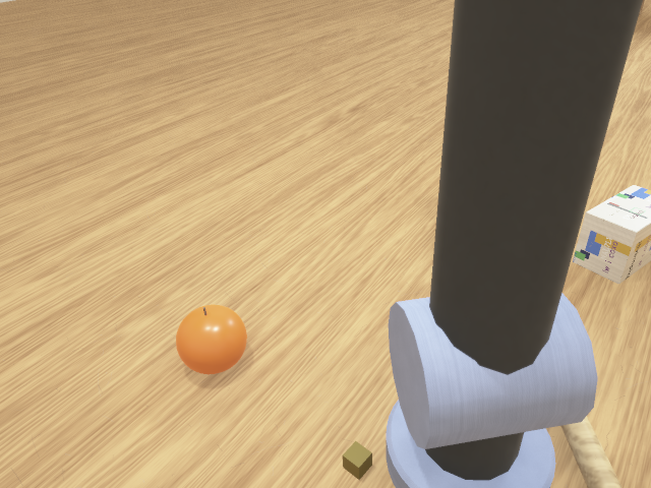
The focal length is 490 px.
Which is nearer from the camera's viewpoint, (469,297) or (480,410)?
(469,297)

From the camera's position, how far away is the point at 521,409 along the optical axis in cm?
33.2

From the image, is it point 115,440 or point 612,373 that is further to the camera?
point 612,373

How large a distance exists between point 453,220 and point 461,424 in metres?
0.141

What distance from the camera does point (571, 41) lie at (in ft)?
0.689

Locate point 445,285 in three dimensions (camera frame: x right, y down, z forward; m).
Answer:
(0.076, 0.026, 0.316)

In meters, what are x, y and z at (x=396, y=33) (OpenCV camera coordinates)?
(0.292, -0.871, 2.042)

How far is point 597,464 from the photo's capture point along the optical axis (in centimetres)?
41.2

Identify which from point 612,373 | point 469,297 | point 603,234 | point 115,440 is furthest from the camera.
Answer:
point 603,234

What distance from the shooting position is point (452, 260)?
0.301 metres

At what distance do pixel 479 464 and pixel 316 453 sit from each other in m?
0.152

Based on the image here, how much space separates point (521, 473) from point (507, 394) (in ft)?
0.390

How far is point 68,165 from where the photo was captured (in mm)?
1073

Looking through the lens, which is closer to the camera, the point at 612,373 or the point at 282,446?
the point at 282,446

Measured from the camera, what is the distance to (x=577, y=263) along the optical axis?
678 millimetres

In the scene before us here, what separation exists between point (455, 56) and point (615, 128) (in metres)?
1.005

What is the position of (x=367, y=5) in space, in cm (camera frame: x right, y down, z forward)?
(23.0, -129.9, 269.3)

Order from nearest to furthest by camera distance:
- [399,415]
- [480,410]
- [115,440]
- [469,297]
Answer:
[469,297] → [480,410] → [399,415] → [115,440]

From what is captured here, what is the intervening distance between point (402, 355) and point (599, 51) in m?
0.244

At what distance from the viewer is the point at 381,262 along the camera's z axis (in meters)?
0.709

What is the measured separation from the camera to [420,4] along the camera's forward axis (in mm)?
2619

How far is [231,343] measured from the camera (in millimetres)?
521

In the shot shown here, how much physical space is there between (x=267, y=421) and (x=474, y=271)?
0.299m
